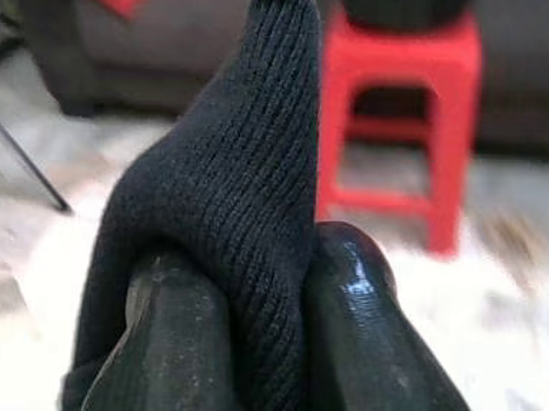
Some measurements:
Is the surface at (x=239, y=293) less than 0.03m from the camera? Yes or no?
no
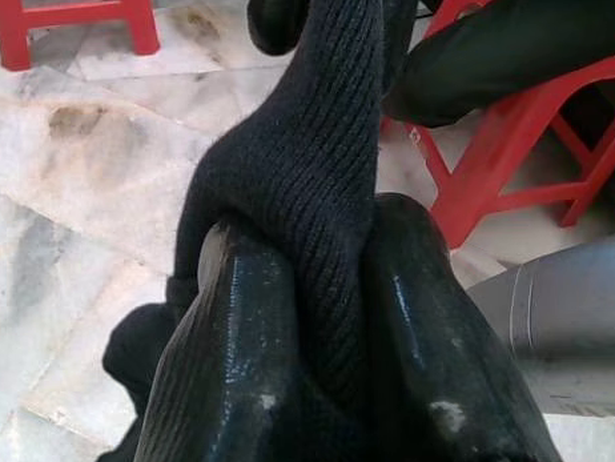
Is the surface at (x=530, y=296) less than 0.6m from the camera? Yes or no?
yes
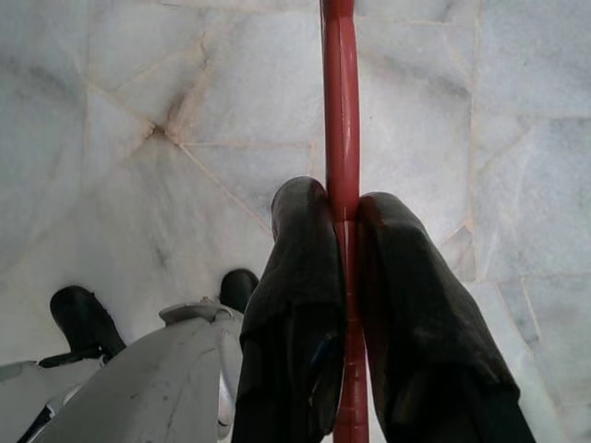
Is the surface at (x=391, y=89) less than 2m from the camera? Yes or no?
yes
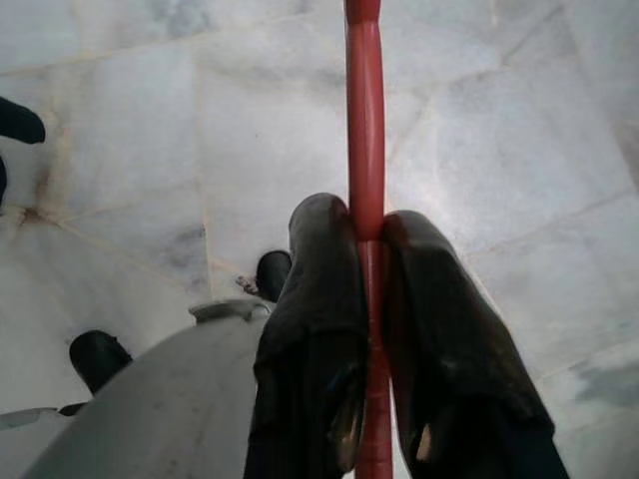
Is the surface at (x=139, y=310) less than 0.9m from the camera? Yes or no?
yes
